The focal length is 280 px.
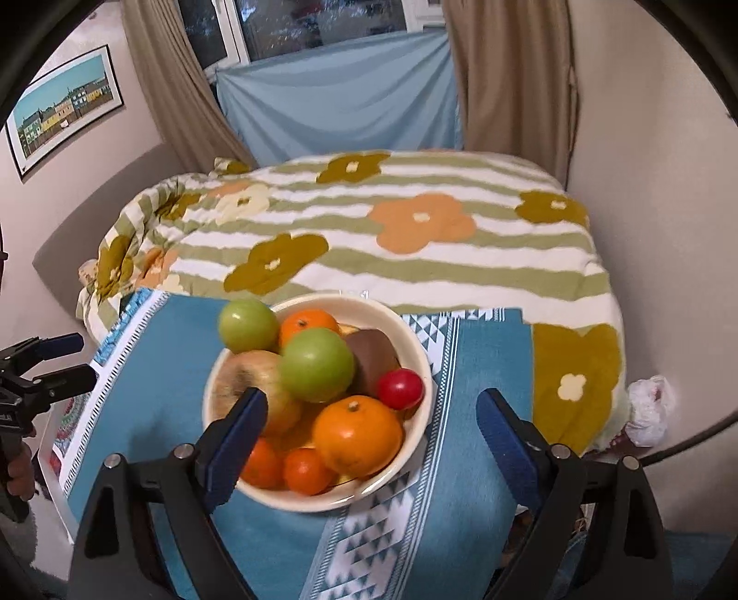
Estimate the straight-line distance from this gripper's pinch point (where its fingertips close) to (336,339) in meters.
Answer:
0.073

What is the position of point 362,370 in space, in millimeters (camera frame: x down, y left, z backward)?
(42, 5, -216)

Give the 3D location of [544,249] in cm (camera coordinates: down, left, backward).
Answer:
(-15.4, -40.4, -55.0)

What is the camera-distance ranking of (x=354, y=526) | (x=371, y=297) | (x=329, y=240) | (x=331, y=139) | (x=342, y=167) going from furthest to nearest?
1. (x=331, y=139)
2. (x=342, y=167)
3. (x=329, y=240)
4. (x=371, y=297)
5. (x=354, y=526)

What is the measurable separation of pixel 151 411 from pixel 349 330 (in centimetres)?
27.5

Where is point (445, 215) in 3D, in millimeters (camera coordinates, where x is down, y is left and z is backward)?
(-269, -204, -708)

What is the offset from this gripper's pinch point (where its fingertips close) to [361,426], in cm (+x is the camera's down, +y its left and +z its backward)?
(3.3, 0.6, -4.0)

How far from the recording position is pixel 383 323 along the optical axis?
10.13 inches

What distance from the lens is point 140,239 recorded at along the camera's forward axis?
862 millimetres

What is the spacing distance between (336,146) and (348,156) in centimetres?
39.0

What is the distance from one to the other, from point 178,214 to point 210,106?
0.738 metres

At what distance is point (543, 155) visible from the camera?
966 mm

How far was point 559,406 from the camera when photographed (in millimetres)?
357

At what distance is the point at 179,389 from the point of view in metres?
0.278

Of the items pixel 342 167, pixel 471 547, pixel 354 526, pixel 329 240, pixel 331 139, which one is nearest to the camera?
pixel 471 547

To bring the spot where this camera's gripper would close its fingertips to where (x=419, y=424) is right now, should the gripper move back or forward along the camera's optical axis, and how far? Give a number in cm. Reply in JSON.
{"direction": "forward", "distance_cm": 5.6}

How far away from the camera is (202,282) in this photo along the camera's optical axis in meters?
0.737

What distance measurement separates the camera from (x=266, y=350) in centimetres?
23.4

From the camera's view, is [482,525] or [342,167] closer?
[482,525]

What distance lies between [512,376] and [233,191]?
49.03 inches

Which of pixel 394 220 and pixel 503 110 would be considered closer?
pixel 394 220

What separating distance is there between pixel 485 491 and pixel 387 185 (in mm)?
880

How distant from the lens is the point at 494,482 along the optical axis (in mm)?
169

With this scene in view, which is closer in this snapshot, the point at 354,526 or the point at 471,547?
the point at 471,547

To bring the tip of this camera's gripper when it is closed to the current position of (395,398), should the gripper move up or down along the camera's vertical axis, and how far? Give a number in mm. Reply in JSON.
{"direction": "down", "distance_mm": 21}

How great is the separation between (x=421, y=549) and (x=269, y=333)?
0.215 metres

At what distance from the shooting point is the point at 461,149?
117.1 cm
